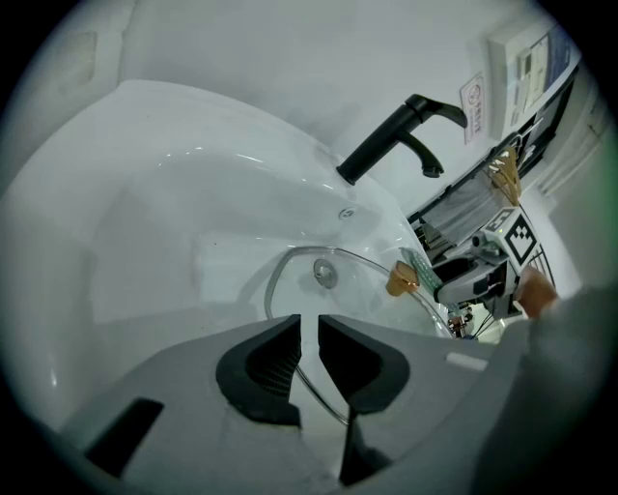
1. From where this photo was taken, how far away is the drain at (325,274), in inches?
It's about 10.6 inches away.
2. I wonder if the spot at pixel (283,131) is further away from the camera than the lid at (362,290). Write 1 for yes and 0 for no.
0
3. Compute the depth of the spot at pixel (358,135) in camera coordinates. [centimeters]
Somewhere near 26.4 centimeters.
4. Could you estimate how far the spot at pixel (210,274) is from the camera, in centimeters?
I'd say 14.7 centimeters.
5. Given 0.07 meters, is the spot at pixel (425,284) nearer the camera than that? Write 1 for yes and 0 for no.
0
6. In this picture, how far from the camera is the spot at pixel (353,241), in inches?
Estimated at 13.4 inches.
